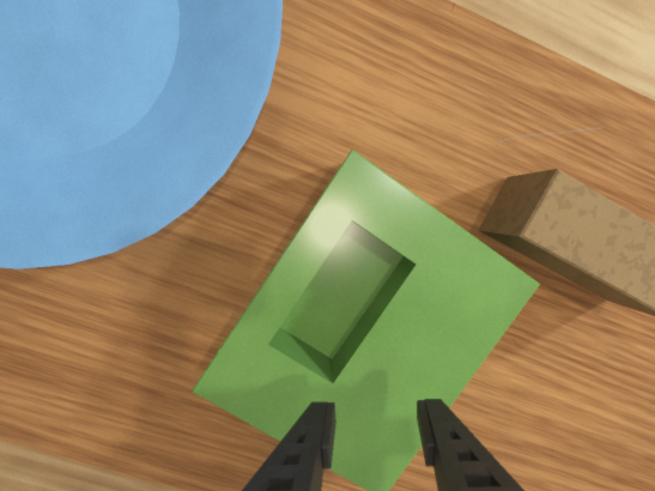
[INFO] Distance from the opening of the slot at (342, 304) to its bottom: 2.3cm
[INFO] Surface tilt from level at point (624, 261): 0°
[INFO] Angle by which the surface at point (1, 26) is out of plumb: 90°
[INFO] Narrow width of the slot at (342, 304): 2.7cm
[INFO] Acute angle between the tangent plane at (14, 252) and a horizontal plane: 29°
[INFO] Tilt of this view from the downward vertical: 5°
